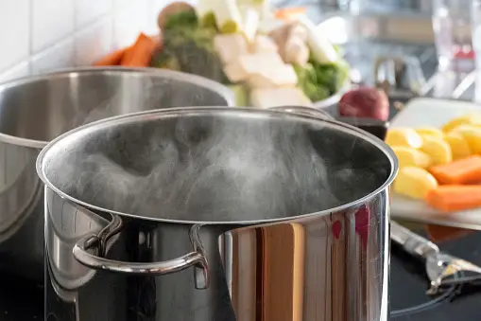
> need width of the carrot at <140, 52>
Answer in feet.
About 0.1ft.
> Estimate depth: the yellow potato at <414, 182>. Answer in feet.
About 5.0ft.
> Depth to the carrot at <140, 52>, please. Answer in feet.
About 5.1ft.
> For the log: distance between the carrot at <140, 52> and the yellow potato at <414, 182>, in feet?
About 1.1ft.
